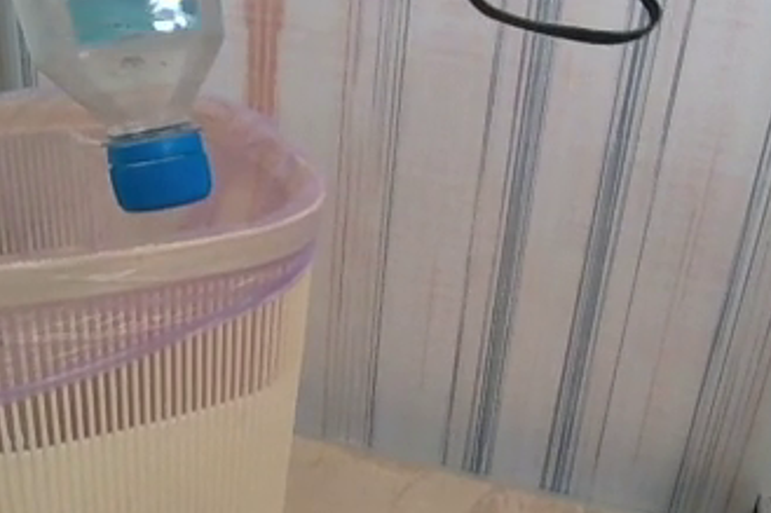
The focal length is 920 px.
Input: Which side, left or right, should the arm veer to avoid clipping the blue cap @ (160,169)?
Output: right
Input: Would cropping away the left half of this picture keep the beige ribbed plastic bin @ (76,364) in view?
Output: no
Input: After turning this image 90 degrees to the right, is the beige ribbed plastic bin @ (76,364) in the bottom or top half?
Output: top
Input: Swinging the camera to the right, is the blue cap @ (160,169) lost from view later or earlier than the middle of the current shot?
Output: earlier
